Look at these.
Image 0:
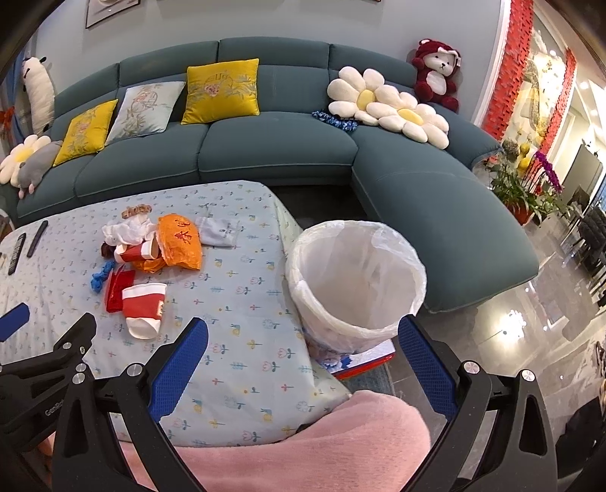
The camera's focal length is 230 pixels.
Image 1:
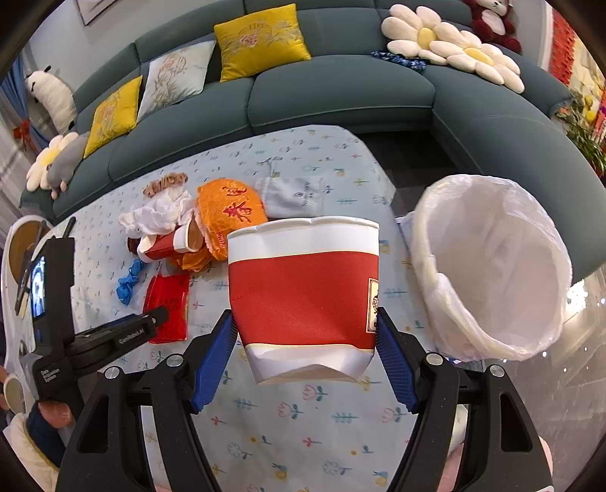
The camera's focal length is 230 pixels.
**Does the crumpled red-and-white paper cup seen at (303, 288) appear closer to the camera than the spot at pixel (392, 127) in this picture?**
Yes

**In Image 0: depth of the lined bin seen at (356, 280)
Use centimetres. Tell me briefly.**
Its depth is about 56.0 cm.

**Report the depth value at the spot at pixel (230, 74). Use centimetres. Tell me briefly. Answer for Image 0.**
94.5 cm or so.

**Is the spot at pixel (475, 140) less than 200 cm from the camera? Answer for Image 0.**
Yes

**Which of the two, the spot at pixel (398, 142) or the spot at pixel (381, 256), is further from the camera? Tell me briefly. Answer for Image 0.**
The spot at pixel (398, 142) is further.

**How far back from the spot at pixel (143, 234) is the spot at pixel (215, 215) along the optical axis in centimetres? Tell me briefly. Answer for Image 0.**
About 13.3 cm.

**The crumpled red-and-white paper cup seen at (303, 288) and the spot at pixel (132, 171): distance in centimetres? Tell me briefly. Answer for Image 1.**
Roughly 104.5 cm.

